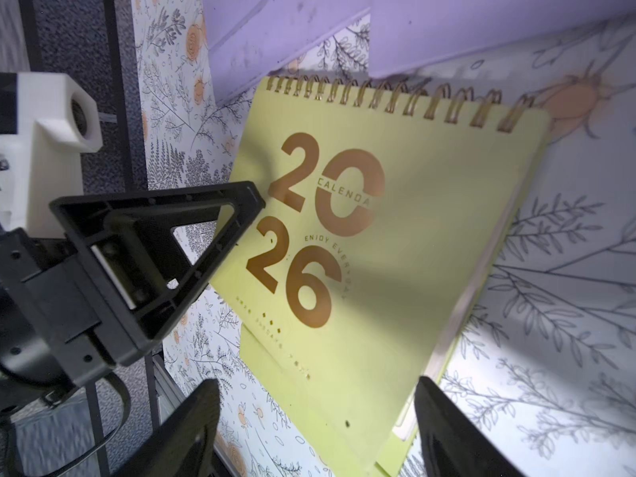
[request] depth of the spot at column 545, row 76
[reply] about 9.0cm
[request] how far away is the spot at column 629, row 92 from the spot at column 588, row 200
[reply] about 2.9cm
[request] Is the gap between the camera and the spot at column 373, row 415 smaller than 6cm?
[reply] no
